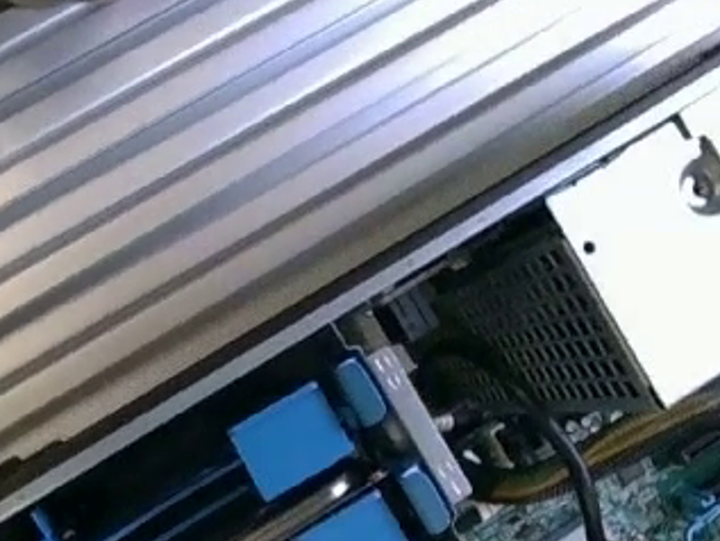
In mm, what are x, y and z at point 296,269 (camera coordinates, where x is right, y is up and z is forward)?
(-28, 0, 397)

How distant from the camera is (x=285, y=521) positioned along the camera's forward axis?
0.23 metres

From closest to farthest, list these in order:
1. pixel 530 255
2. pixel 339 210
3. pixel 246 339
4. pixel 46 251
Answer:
pixel 246 339
pixel 530 255
pixel 46 251
pixel 339 210

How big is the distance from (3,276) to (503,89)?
24.0 centimetres

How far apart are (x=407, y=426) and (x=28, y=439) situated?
0.20 meters

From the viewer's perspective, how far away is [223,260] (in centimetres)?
38.9

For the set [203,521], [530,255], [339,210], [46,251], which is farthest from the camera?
[339,210]

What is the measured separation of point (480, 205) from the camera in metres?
0.23

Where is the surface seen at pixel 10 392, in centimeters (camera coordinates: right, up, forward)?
(-14.7, -5.0, 35.7)

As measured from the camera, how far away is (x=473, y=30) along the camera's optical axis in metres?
0.44

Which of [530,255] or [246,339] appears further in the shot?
[530,255]

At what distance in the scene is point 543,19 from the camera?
1.465 ft

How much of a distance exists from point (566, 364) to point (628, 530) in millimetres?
154

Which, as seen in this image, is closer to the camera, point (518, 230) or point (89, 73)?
point (518, 230)

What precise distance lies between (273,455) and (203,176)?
198mm

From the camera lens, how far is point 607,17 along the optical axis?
0.46m

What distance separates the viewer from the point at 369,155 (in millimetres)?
414

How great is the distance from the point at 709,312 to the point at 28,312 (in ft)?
0.84

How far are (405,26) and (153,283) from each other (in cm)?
16.4

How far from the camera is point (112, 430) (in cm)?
20.0

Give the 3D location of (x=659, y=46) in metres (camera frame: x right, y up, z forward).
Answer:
(0.137, 0.102, 0.459)

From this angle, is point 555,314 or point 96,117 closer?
point 555,314

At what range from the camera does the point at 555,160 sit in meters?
0.24
